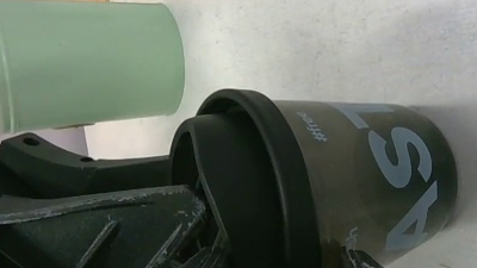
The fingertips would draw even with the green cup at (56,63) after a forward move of 0.207 metres.
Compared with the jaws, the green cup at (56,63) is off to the left.
